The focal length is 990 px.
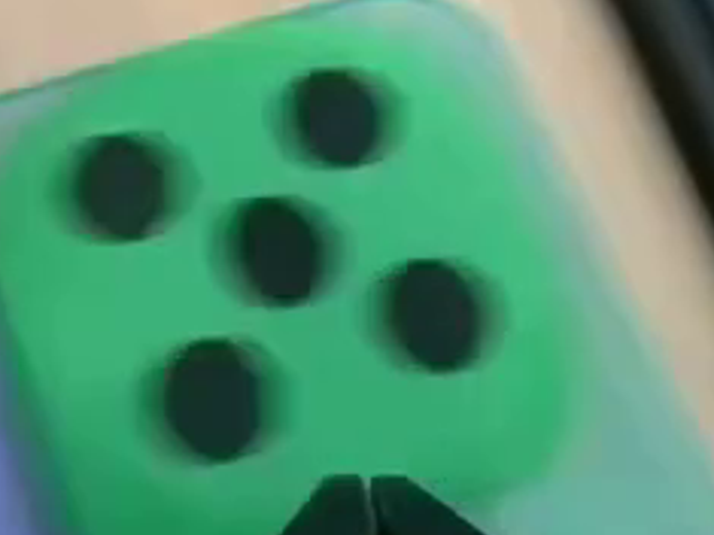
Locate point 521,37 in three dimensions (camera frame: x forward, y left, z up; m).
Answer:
(0.259, -0.040, 0.057)

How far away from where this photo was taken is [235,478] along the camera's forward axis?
0.12m

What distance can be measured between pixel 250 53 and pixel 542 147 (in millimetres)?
117

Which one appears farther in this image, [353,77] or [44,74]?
[44,74]

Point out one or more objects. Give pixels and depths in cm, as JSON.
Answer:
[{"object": "green die", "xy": [262, 296], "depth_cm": 13.2}]

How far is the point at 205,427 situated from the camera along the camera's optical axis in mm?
124

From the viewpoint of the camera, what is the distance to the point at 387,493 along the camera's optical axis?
0.10m

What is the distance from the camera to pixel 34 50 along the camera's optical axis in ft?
0.77

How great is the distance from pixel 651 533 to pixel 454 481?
100 millimetres

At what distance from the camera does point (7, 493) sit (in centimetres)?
12.0

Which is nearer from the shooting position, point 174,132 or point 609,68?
point 174,132

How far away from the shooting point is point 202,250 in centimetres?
13.3

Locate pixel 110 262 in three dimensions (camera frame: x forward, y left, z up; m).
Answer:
(0.131, 0.033, 0.001)

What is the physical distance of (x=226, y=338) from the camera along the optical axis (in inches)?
5.08

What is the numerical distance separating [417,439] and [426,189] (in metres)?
0.04

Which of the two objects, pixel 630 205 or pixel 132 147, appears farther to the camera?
pixel 630 205

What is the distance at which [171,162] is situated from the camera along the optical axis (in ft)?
0.45
